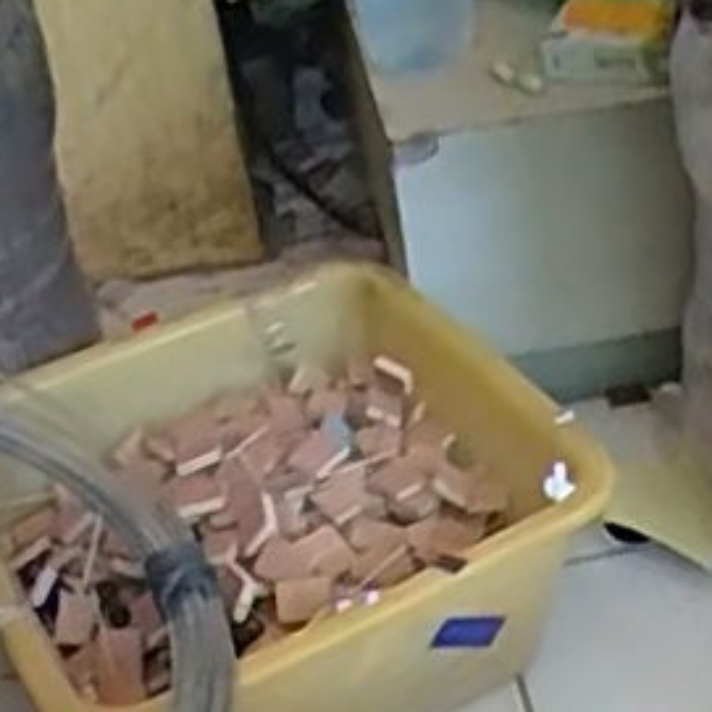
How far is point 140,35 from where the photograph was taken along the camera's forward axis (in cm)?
102.6

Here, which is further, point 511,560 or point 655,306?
point 655,306

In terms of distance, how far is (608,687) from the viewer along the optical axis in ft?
2.386

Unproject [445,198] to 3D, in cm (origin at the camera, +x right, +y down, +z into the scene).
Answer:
(4.9, -8.7, 83.3)

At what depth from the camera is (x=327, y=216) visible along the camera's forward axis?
1184 millimetres

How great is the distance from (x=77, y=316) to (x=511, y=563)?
12.21 inches

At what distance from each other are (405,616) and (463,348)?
0.680 ft

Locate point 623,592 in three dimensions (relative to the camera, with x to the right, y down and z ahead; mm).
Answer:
(141, 124, 784)

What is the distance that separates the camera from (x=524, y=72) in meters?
0.854

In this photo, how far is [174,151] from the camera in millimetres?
1075

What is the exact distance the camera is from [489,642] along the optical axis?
2.313 ft

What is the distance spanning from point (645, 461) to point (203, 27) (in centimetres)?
43.0

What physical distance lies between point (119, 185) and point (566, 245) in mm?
345

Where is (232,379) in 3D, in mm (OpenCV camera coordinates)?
(-67, 13, 841)

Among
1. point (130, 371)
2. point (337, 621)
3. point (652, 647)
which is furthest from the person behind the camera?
point (130, 371)

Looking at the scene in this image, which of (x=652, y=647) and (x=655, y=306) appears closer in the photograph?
(x=652, y=647)

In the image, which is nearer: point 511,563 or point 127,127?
point 511,563

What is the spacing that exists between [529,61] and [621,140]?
0.285 ft

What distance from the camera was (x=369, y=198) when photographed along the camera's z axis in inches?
47.14

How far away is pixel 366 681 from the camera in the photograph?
662 millimetres

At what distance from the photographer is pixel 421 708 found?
709mm

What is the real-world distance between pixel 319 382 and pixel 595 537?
17.2 cm

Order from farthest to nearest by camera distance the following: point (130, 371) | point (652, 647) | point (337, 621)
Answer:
1. point (130, 371)
2. point (652, 647)
3. point (337, 621)
